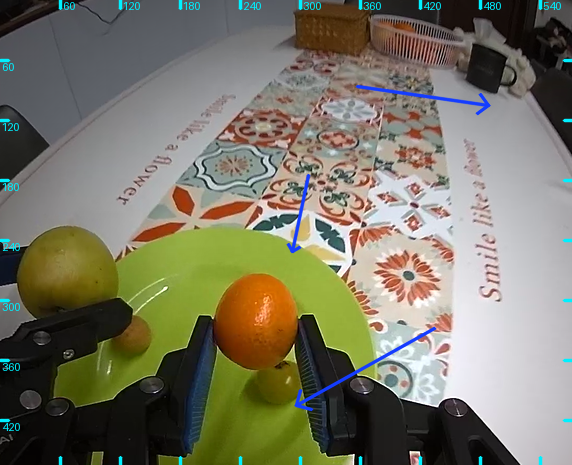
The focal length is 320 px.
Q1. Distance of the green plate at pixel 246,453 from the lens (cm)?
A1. 15.6 centimeters

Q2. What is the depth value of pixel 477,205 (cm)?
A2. 31.0 centimeters

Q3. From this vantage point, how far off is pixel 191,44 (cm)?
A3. 136.6 centimeters

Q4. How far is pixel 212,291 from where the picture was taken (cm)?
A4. 23.3 centimeters

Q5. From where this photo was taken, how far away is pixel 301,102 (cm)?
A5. 46.2 centimeters

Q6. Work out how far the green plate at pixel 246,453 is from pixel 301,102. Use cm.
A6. 45.0 centimeters

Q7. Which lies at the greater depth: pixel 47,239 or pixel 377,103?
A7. pixel 377,103

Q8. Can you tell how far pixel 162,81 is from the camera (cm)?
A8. 56.1 centimeters

